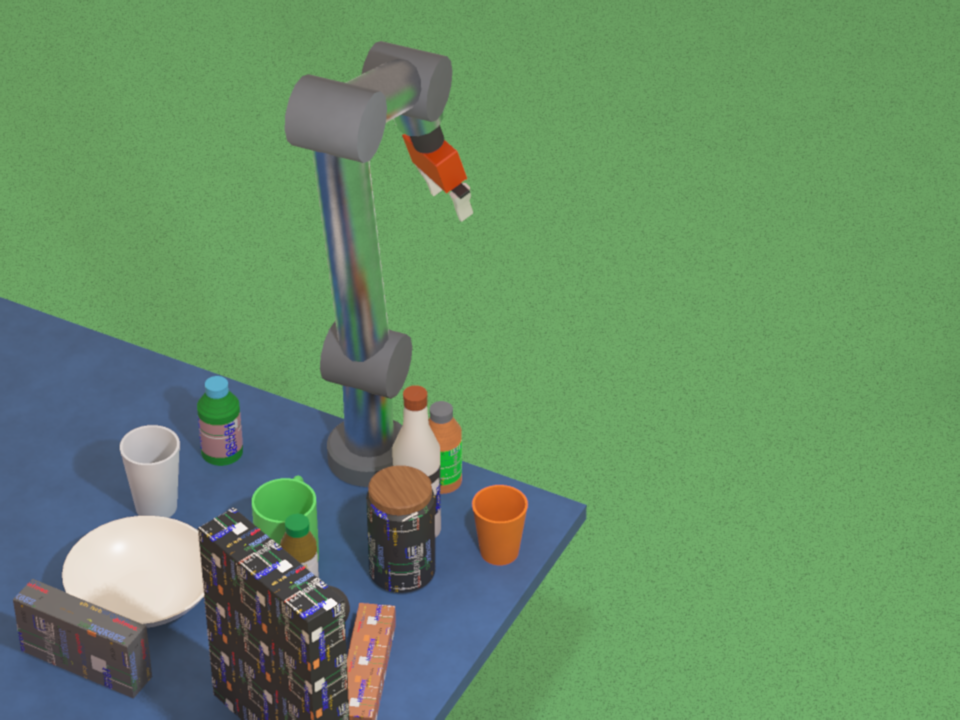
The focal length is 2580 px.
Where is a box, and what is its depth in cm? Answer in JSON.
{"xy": [369, 659], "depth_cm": 312.0}
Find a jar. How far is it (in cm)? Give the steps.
Location: (401, 529)
Opposite edges: (399, 466), (402, 592)
Span in the image = √((402 - 399)² + (592 - 466)²) = 126 px
Physical span ≈ 16.4 cm
Depth = focal length · physical span / span in the image = 2580 · 16.4 / 126 = 335.8 cm
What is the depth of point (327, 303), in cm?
489.3
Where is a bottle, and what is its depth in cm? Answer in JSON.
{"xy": [447, 445], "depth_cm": 334.1}
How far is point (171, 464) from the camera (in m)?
3.29
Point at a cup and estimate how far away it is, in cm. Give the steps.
Location: (152, 469)
Opposite edges: (149, 426), (149, 515)
Span in the image = 515 - 426 = 89 px
Physical span ≈ 11.5 cm
Depth = focal length · physical span / span in the image = 2580 · 11.5 / 89 = 333.4 cm
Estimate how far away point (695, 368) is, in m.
4.75
